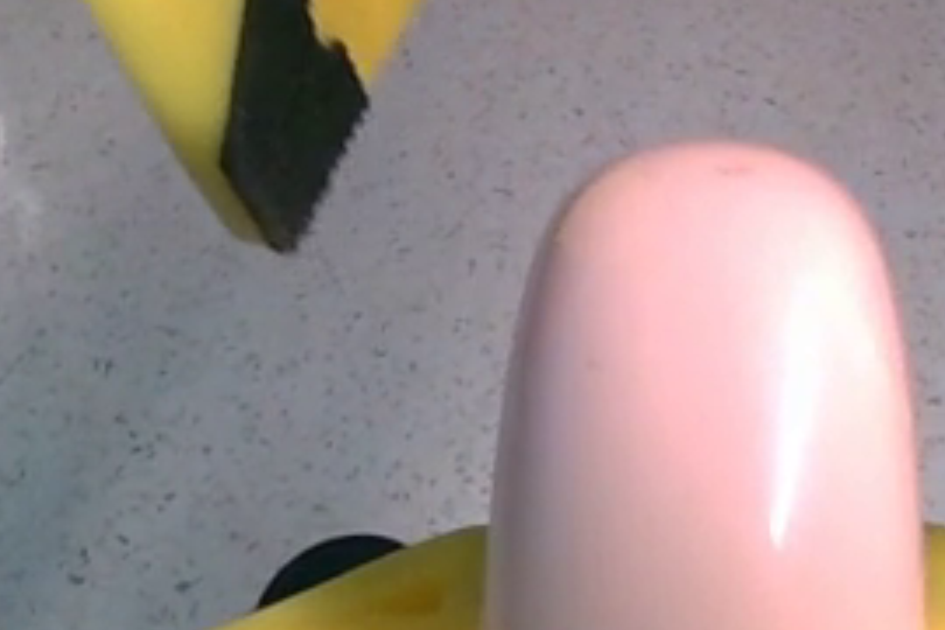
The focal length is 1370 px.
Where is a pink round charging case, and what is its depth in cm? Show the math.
Position in the image: (701, 537)
Opposite edges: (488, 547), (925, 547)
Size in the image = 925 - 488 = 437 px
Physical size: about 1.9 cm
Depth = focal length * physical size / size in the image = 1370 * 1.9 / 437 = 6.0 cm
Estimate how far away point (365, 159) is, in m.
0.54
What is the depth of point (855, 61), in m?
0.59
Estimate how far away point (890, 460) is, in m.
0.06
